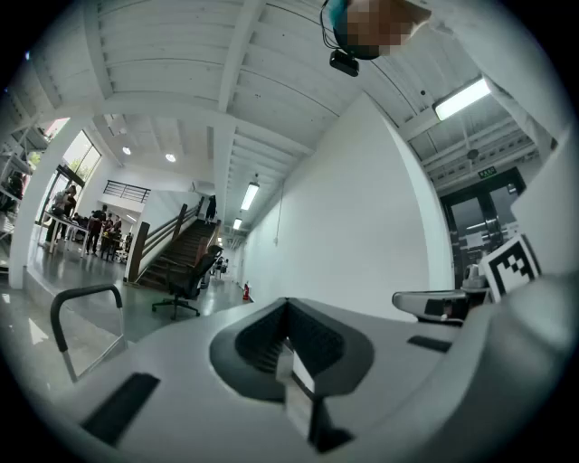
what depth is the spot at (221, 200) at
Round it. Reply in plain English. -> 3.3 m.
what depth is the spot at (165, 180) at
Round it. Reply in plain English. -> 4.5 m.
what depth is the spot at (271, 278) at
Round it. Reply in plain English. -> 2.1 m.
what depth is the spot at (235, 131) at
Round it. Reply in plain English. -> 1.6 m.
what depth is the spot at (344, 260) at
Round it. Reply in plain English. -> 0.9 m.
